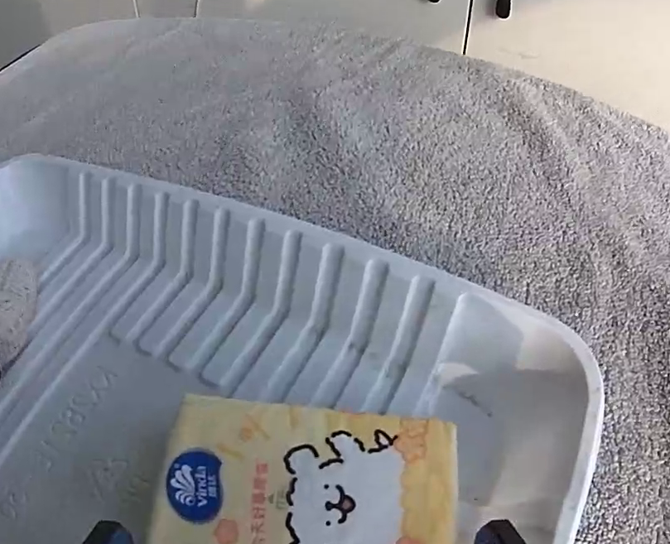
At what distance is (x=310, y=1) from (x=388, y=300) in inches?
16.29

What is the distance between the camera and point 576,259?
0.687 feet

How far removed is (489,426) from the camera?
0.15 meters

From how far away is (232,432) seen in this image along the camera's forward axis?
0.12m

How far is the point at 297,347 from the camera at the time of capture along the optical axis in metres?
0.17

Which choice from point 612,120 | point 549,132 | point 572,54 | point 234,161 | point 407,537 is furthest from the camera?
point 572,54

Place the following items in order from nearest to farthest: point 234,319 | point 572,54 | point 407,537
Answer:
point 407,537, point 234,319, point 572,54

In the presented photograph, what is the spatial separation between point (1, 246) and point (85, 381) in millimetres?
101

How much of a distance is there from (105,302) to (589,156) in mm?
269

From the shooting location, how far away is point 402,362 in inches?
6.56

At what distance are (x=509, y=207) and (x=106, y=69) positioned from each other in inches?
12.41

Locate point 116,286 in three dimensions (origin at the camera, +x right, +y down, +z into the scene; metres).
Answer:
(-0.086, 0.003, 0.190)

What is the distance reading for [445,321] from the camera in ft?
0.51

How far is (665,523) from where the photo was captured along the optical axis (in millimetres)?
129

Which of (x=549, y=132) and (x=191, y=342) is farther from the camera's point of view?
(x=549, y=132)

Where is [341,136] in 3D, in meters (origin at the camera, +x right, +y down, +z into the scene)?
(0.004, -0.073, 0.265)

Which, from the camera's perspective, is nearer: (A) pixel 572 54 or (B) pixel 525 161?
(B) pixel 525 161

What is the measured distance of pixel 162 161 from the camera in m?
0.25

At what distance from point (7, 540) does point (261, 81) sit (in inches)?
11.49

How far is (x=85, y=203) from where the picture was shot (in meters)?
0.20

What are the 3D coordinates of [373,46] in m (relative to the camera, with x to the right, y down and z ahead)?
(0.031, -0.175, 0.364)

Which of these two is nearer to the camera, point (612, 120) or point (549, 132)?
point (549, 132)
